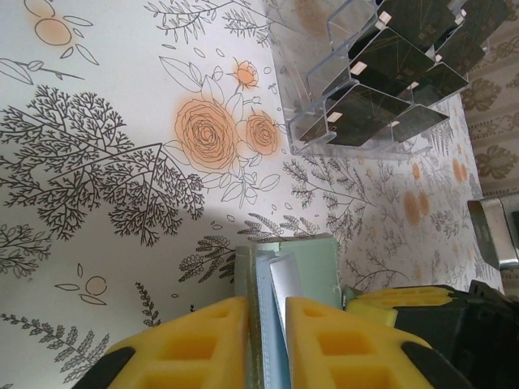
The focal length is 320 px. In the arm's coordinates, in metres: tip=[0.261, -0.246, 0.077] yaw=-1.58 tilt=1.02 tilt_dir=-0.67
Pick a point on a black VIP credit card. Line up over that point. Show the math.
Black VIP credit card: pixel (418, 117)
Where the gripper would land: (166, 305)
Offset right in the picture ≈ 0.204 m
Offset up in the picture ≈ 0.149 m
Picture right, in the arm's axes = (cos(yaw), sin(yaw)) = (cos(-1.58), sin(-1.58)) = (-0.009, -1.000)
Picture up, in the arm's axes = (-sin(yaw), cos(yaw)) = (1.000, -0.009)
Move = offset right * picture right + offset up * picture up = 0.204 * (-0.009, -1.000) + 0.149 * (1.000, -0.009) = (0.147, -0.205) m
Target = tip + move = (0.261, -0.246) + (0.147, -0.205) = (0.408, -0.451) m
Distance to move = sqrt(0.147^2 + (-0.205)^2) = 0.252 m
Already lined up (within 0.02 m)? 0.252 >= 0.02, so no
